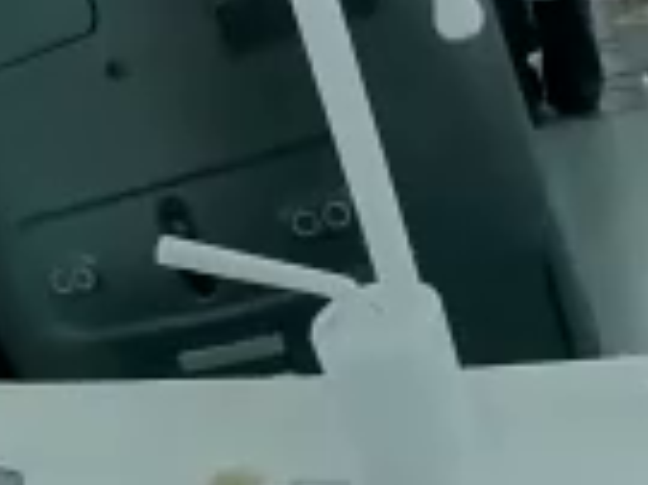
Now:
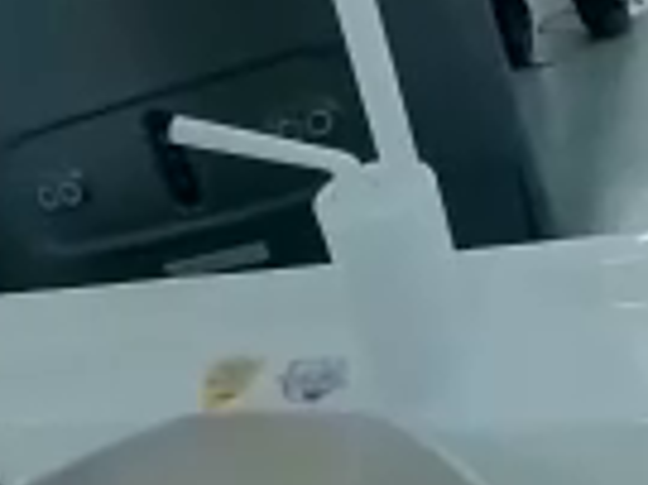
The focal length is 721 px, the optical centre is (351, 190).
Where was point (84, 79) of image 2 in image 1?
[97, 164]
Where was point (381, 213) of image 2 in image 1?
[379, 345]
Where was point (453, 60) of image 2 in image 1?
[472, 155]
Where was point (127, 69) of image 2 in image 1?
[141, 156]
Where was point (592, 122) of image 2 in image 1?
[633, 188]
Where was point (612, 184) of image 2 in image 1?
out of view
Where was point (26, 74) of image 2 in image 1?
[40, 157]
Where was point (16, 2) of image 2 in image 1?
[31, 84]
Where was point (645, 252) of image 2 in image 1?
out of view
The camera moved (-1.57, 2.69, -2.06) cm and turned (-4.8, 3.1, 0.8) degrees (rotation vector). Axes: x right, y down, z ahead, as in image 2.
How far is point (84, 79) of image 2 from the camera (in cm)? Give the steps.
Match in image 1: (97, 164)
Lens distortion: too large to triangulate
Estimated depth ~ 56.6 cm
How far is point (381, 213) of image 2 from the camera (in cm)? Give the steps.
Match in image 1: (379, 345)
Lens distortion: small
Without the rotation = (379, 345) rotated by (4.8, -3.1, -0.8) degrees = (342, 283)
Parallax in y = 283 - 213 = 70 px
Pixels from centre = 283 - 190 = 93 px
Depth = (focal length * move down - pixels from centre * move ahead) / parallax = (721 * 2.69 - 93 * (-2.06)) / 70 = (1939.49 - (-191.58)) / 70 = 2131.07 / 70 = 30.4 cm
